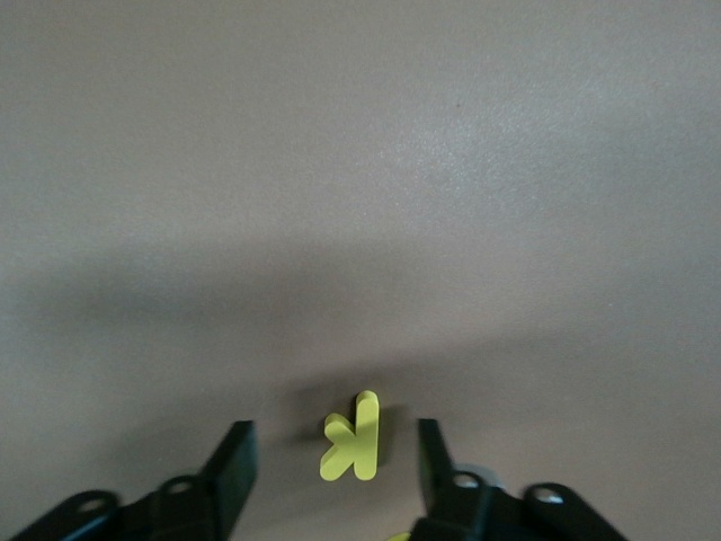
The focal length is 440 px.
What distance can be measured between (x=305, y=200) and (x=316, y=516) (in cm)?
12.8

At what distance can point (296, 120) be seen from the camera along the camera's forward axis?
0.527ft

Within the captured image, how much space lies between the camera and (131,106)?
0.157m

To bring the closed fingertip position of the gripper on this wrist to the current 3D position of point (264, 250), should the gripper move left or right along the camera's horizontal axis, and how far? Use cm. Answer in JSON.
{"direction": "left", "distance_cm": 2.7}

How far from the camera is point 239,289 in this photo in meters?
0.166

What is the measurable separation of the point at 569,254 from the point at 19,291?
21.1 cm

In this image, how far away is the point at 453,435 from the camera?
0.584ft

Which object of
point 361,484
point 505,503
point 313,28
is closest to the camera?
point 505,503

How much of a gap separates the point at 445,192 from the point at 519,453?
0.112 meters

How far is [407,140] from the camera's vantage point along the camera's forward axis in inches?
6.44

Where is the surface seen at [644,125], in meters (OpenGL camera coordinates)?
(0.109, 0.058, -0.168)

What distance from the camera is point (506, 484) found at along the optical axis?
0.182 m

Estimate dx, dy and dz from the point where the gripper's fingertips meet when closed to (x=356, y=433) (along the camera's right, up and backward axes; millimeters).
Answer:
(7, 1, -6)

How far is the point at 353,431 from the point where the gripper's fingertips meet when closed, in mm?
9

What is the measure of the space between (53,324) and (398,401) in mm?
136

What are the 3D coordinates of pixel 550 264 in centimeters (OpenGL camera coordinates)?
(7.4, 0.4, -17.2)

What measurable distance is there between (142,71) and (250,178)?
2.10 inches

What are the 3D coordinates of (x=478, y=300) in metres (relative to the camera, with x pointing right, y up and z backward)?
(0.045, -0.010, -0.172)

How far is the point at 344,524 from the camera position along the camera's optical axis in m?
0.180

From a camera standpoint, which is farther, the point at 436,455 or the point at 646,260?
the point at 646,260

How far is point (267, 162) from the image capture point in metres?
0.162

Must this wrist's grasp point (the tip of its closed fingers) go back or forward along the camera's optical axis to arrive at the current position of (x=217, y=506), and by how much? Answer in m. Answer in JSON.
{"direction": "back", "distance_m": 0.045}

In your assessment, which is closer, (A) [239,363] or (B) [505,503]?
(B) [505,503]

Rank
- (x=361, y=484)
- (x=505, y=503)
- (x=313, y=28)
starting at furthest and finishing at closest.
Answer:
(x=361, y=484)
(x=313, y=28)
(x=505, y=503)

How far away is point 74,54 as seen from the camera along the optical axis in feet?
0.504

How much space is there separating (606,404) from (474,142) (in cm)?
12.0

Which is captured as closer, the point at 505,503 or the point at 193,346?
the point at 505,503
